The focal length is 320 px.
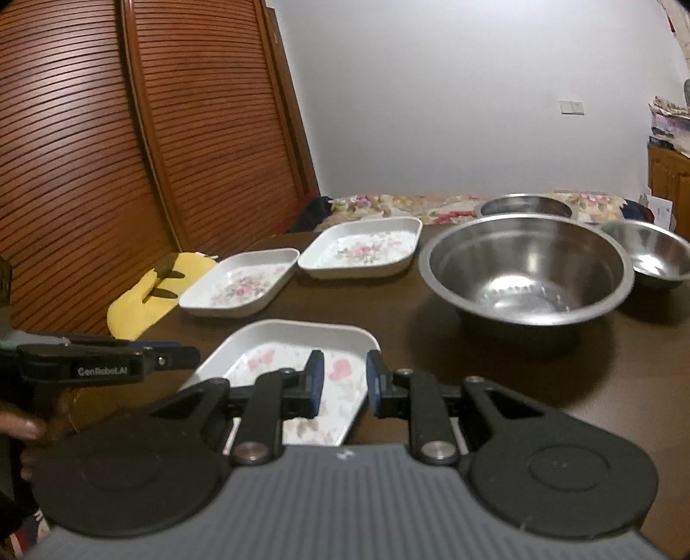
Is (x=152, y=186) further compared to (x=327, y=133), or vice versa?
(x=327, y=133)

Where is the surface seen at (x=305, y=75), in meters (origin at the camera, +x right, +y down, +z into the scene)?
(-0.320, -1.632, 2.091)

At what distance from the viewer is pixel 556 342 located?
0.612 feet

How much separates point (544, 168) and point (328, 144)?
5.321ft

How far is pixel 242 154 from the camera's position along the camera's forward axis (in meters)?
1.14

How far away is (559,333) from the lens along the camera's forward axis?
0.18 metres

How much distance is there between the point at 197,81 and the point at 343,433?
3.966 ft

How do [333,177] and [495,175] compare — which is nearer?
[495,175]

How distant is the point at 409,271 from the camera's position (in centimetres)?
36.2

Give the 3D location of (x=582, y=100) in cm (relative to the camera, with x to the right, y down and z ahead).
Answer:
(153.3, -120.8, 138.8)

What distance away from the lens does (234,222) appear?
114.5 cm

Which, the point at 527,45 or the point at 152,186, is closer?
the point at 152,186

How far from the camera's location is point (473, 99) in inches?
68.33

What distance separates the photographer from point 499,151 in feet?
6.08

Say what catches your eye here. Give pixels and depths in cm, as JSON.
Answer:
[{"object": "large steel bowl", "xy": [526, 272], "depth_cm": 28.0}]

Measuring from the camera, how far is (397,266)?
355 mm

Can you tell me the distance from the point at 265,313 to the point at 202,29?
120.8cm

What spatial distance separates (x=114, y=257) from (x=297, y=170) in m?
0.96
